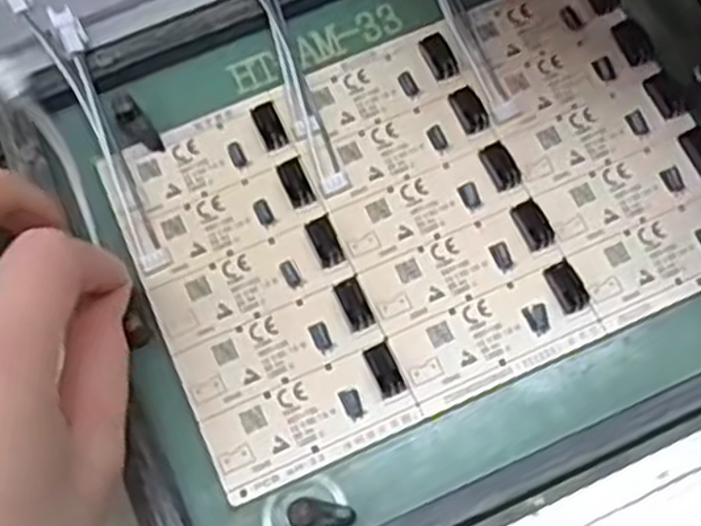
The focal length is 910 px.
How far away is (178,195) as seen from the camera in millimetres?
320

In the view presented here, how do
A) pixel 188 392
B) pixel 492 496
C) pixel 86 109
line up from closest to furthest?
1. pixel 492 496
2. pixel 188 392
3. pixel 86 109

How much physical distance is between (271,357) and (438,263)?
0.207 feet

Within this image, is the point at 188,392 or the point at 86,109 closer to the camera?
the point at 188,392

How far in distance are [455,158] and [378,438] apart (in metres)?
0.101

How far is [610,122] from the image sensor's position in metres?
0.317

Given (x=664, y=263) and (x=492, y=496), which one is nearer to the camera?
(x=492, y=496)

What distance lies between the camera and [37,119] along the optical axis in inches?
12.45

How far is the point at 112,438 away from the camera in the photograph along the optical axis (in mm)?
249

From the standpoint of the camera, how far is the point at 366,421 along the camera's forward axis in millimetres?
286

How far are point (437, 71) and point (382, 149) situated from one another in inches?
1.38

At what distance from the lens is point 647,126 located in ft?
1.033

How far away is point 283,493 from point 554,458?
8.4cm

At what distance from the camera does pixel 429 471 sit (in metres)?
0.278

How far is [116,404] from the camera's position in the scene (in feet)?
0.845

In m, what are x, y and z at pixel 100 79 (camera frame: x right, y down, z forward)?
(-0.086, -0.063, 0.327)

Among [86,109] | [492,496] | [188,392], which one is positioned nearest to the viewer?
[492,496]

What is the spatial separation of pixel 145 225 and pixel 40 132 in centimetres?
4.7

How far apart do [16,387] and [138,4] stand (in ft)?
0.562

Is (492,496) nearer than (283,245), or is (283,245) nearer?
(492,496)

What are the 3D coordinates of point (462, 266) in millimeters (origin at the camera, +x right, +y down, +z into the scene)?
(37, 1, 302)

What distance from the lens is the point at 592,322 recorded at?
0.292 m

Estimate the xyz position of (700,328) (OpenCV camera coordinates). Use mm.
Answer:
(115, 21, 291)
